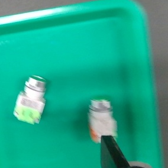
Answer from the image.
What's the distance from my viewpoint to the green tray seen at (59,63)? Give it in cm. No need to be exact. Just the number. 35
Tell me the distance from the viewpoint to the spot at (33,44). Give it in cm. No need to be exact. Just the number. 34
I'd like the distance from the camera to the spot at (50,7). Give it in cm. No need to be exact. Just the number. 33
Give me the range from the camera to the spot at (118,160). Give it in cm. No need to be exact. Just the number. 13
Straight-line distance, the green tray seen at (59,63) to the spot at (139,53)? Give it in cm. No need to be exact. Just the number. 12
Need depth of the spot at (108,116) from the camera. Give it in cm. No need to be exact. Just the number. 34
